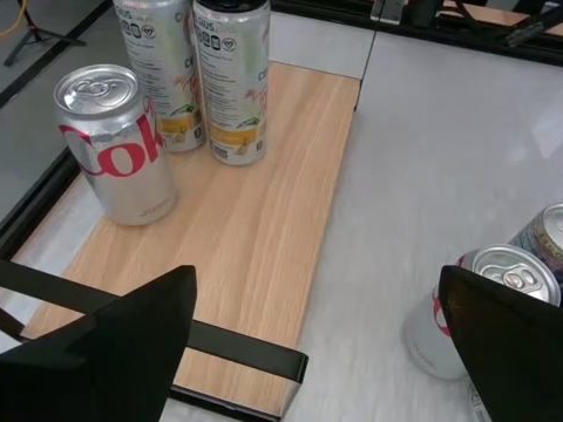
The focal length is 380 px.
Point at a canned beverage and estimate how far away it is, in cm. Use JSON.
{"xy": [106, 117], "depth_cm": 24.6}
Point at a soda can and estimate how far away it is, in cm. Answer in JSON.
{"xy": [502, 263], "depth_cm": 24.7}
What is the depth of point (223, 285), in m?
0.301
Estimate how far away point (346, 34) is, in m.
0.636
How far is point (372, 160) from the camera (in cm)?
46.4
